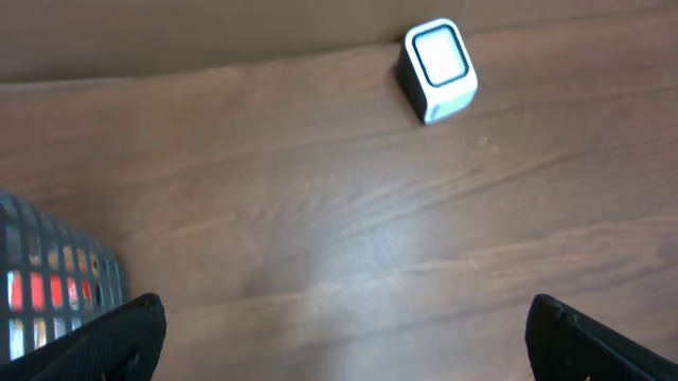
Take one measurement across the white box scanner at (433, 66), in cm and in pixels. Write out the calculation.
True size ~ 14.2 cm
Edges: (416, 26), (453, 113)
Size in the image = sqrt((453 - 416)**2 + (113 - 26)**2) = 95 px
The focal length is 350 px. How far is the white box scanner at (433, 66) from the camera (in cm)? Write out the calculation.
Distance = focal length * true size / size in the image = 350 * 14.2 / 95 = 52.3 cm
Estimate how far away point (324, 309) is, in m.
0.459
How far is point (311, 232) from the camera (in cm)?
49.0
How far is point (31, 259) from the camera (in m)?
0.275
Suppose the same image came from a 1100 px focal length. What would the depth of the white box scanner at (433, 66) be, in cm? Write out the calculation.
Distance = focal length * true size / size in the image = 1100 * 14.2 / 95 = 164.4 cm
